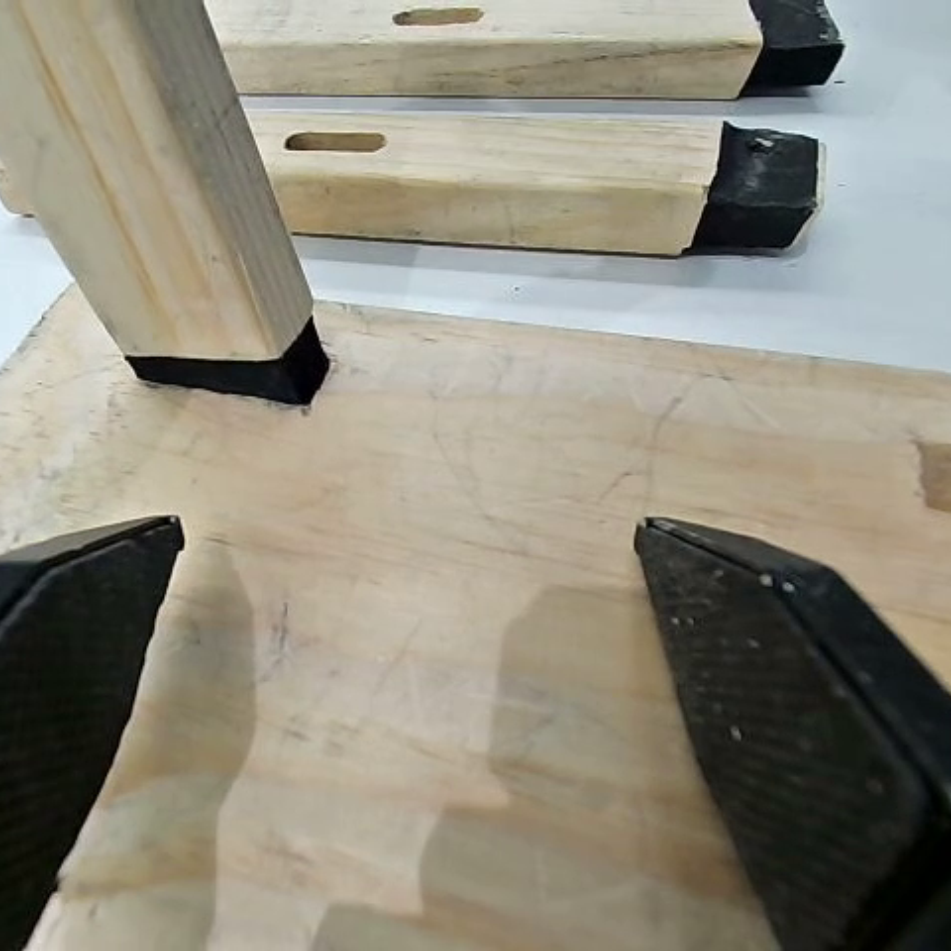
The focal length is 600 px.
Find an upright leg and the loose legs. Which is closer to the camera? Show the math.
Upright leg: at (125, 177), depth ≈ 9.2 cm
Loose legs: at (502, 173), depth ≈ 14.5 cm
Compare the depths: 9.2 < 14.5
Closer to the camera: upright leg
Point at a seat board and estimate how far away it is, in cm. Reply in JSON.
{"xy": [541, 577], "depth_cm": 10.1}
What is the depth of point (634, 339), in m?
0.13
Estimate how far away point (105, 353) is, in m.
0.13
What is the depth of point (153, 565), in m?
0.09
